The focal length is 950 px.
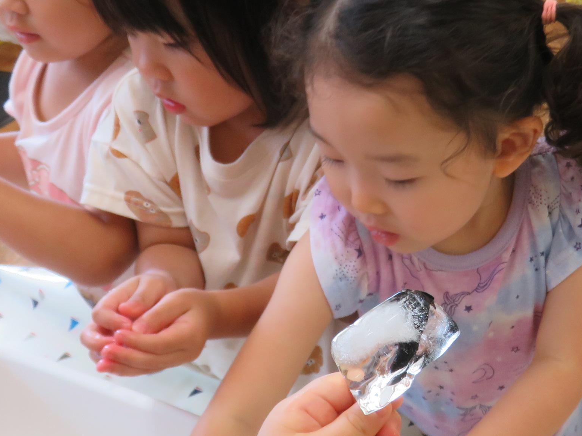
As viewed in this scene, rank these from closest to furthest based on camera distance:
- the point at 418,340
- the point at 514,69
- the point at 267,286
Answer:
1. the point at 418,340
2. the point at 514,69
3. the point at 267,286

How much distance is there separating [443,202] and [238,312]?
29 centimetres

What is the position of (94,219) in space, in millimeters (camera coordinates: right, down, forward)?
(-204, 1, 1044)

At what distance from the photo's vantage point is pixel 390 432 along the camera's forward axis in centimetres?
51

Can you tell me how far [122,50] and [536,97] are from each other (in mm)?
603

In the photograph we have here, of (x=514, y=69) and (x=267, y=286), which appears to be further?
(x=267, y=286)

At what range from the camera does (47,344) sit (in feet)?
3.33

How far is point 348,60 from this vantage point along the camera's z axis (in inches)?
24.5

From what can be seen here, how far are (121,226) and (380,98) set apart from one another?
0.51 meters

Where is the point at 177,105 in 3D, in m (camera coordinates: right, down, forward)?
(-0.10, -0.10, 0.87)

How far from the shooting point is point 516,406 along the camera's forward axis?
0.69 metres

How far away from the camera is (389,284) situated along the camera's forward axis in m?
0.79

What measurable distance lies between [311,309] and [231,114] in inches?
8.5

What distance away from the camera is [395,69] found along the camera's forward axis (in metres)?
0.60

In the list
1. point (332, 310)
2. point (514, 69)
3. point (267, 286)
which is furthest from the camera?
point (267, 286)

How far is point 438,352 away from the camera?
20.2 inches

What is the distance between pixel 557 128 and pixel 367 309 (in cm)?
23

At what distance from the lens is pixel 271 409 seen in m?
0.73

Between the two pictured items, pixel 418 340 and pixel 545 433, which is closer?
pixel 418 340

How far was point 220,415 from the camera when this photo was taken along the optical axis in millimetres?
742

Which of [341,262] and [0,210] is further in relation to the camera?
[0,210]

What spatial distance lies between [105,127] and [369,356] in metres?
0.54

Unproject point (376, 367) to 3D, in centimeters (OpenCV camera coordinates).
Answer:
(5, 8, 50)
